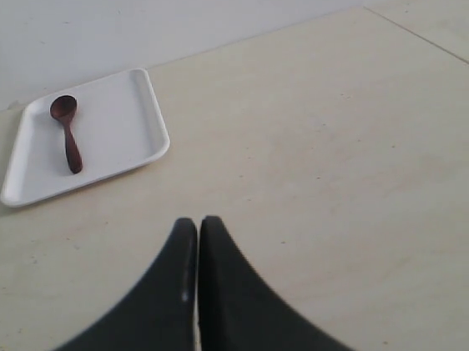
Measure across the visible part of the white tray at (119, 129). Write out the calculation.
Actual size ≈ 19.8 cm
Edge pixels: (10, 159), (159, 109)
Size in pixels = √((159 − 10)² + (159 − 109)²) = 157 px
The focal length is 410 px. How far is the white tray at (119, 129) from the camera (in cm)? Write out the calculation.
Depth = focal length × actual size / size in pixels = 410 × 19.8 / 157 = 51.7 cm
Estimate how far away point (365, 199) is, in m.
0.352
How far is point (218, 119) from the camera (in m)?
0.506
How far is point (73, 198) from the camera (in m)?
0.444
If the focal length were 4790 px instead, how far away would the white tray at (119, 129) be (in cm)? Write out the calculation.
Depth = focal length × actual size / size in pixels = 4790 × 19.8 / 157 = 604.1 cm
